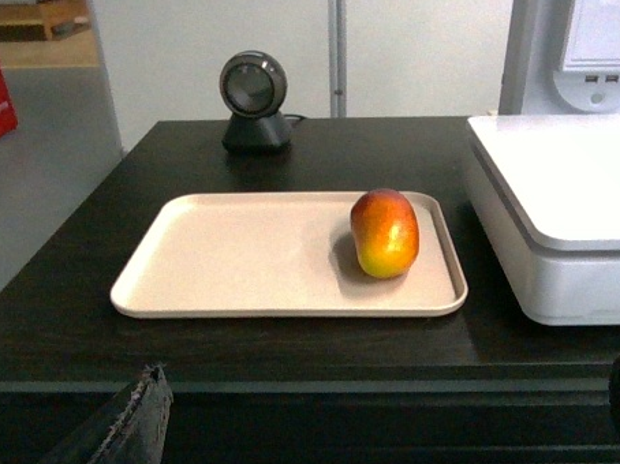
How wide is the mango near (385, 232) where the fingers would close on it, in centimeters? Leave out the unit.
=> 5.7
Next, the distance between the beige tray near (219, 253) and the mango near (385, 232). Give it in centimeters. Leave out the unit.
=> 17.4
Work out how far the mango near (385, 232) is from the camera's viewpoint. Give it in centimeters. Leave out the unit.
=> 47.1
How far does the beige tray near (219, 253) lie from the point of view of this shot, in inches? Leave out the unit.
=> 21.3
